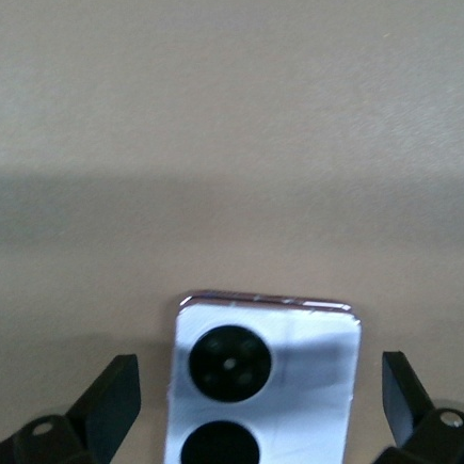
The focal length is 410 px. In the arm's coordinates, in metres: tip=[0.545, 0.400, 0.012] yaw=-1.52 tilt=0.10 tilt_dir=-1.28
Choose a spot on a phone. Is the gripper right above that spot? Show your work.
Phone: pixel (265, 379)
Where the gripper would land: (261, 359)
Gap right in the image ≈ 0.002 m
Gap up in the image ≈ -0.006 m
Image right, in the arm's axes = (cos(yaw), sin(yaw)) = (cos(-1.52), sin(-1.52)) = (0.051, -0.999)
Image up, in the arm's axes = (-sin(yaw), cos(yaw)) = (0.999, 0.051)
Move = gap right × image right + gap up × image up = 0.002 × (0.051, -0.999) + (-0.006) × (0.999, 0.051) = (-0.006, -0.002) m
Goal = tip + move = (0.545, 0.400) + (-0.006, -0.002) = (0.539, 0.398) m
Length of the move = √((-0.006)² + (-0.002)²) = 0.006 m
Lined up (within 0.02 m)? 0.006 < 0.02, so yes
